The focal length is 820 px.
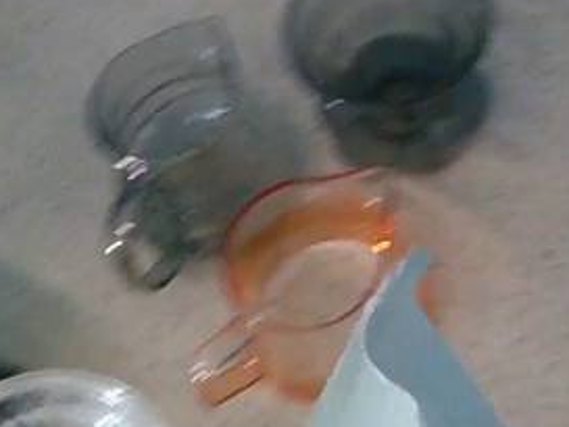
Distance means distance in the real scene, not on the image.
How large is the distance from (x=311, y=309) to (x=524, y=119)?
6.33 inches

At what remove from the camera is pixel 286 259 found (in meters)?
0.456

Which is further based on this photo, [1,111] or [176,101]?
[1,111]

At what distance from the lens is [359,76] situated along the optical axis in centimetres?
47.1

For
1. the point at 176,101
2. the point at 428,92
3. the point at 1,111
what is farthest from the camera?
the point at 1,111

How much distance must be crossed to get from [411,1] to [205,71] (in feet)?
0.381

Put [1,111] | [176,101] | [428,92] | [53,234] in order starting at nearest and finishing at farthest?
[176,101]
[428,92]
[53,234]
[1,111]

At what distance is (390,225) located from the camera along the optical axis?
0.436 m

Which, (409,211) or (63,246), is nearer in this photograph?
(409,211)

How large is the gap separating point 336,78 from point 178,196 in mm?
114

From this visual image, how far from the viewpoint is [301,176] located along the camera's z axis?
1.572ft

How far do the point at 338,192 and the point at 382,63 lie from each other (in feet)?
0.333

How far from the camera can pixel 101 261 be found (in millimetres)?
484

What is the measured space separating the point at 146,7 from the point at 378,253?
248mm

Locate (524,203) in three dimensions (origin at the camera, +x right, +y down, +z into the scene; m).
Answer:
(0.129, -0.005, 0.441)

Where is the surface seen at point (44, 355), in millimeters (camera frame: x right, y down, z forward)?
(-137, 82, 465)

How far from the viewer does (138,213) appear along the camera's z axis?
39.6cm

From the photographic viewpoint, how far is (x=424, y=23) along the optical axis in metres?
0.448

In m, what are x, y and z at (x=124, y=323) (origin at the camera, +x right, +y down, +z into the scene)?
(-0.091, 0.063, 0.462)

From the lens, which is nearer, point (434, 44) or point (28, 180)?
point (434, 44)

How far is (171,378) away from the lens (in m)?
0.441

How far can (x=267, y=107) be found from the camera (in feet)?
1.661

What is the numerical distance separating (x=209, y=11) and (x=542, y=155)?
23.8 centimetres
